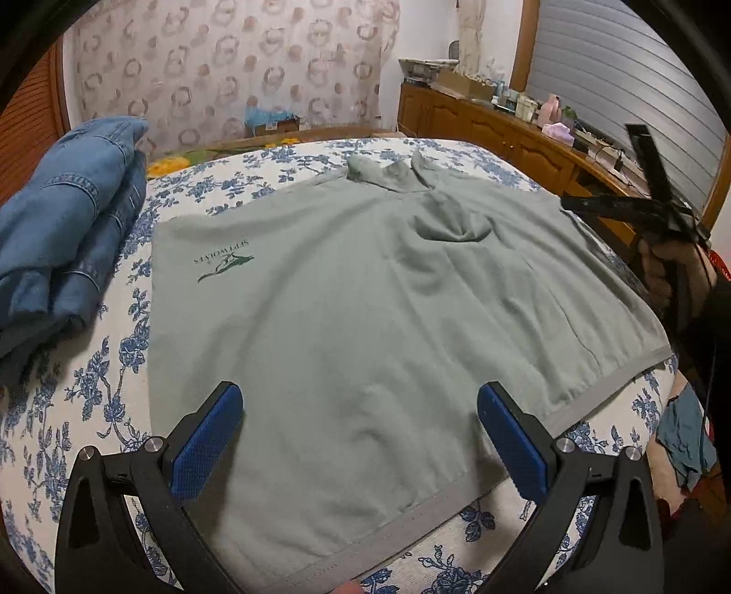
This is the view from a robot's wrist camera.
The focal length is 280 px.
dist the grey-green pants at <366, 297> to the bed at <283, 160> - 23.2 cm
the bed at <283, 160>/the grey-green pants at <366, 297> closer to camera - The grey-green pants
farther one between the surface at <333, 123> and the surface at <177, 430> - The surface at <333, 123>
